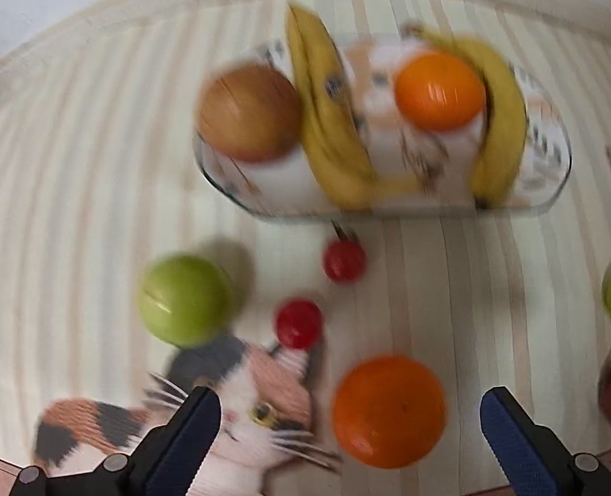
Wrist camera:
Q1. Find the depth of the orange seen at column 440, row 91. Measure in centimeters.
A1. 20 cm

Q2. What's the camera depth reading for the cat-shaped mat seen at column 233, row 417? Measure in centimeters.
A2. 20 cm

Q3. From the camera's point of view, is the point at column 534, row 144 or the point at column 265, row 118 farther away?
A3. The point at column 534, row 144

